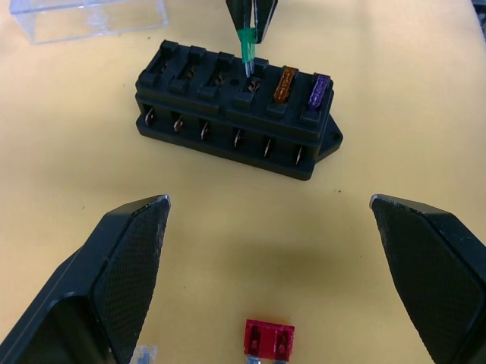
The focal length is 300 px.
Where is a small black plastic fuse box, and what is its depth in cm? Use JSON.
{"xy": [200, 104], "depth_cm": 13.5}
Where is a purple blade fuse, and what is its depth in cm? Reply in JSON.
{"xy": [323, 80], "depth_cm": 13.2}
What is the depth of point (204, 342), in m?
0.113
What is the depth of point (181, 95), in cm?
13.6
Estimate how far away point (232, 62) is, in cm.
14.3
